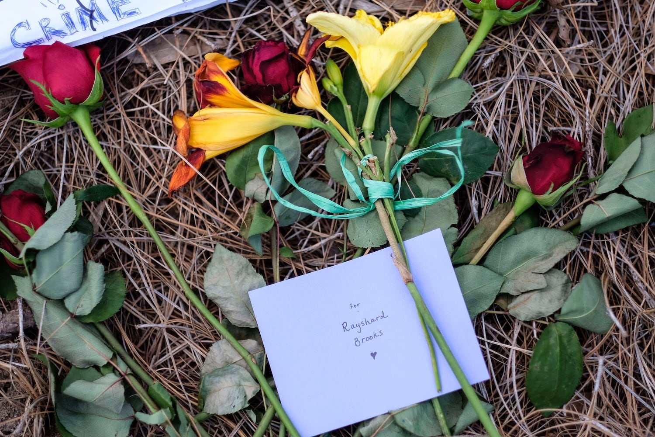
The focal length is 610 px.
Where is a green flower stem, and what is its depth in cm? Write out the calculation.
Pixel: (505, 223)
Edge pixels: (471, 264), (531, 192)
Apparent span = √((531 - 471)² + (264 - 192)²) = 94 px
True span ≈ 6.6 cm
Depth = focal length × true span / apparent span = 610 × 6.6 / 94 = 42.8 cm
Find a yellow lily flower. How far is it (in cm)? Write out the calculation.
Pixel: (380, 44)
Edge pixels: (325, 42), (426, 44)
Apparent span = √((426 - 325)² + (44 - 42)²) = 101 px
True span ≈ 6.7 cm
Depth = focal length × true span / apparent span = 610 × 6.7 / 101 = 40.5 cm
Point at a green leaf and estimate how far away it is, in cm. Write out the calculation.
Pixel: (529, 257)
Edge pixels: (498, 273), (572, 235)
Apparent span = √((572 - 498)² + (273 - 235)²) = 83 px
True span ≈ 6.0 cm
Depth = focal length × true span / apparent span = 610 × 6.0 / 83 = 44.1 cm
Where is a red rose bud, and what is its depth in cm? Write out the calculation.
Pixel: (61, 77)
Edge pixels: (12, 64), (102, 88)
Apparent span = √((102 - 12)² + (88 - 64)²) = 93 px
True span ≈ 6.8 cm
Depth = focal length × true span / apparent span = 610 × 6.8 / 93 = 44.6 cm
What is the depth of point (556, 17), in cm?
47.3
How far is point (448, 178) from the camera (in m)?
0.449
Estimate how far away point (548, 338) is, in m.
0.432
